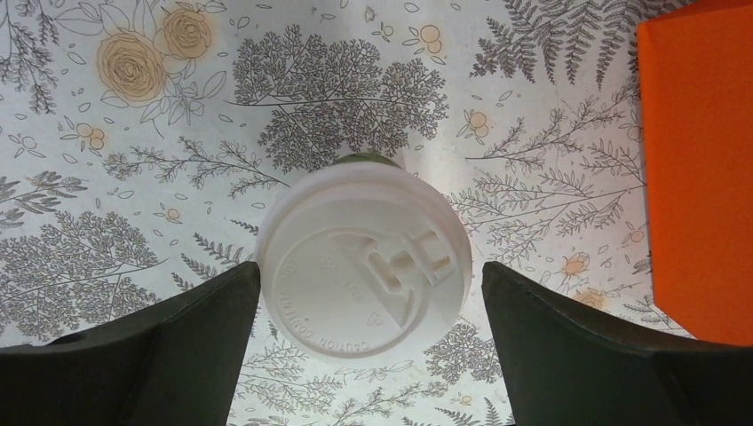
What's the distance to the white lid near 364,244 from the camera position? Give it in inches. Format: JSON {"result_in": 5.5}
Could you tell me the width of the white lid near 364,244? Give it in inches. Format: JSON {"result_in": 3.2}
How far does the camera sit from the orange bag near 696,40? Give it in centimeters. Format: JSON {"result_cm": 18.1}
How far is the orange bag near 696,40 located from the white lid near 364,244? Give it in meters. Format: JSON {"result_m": 0.189}
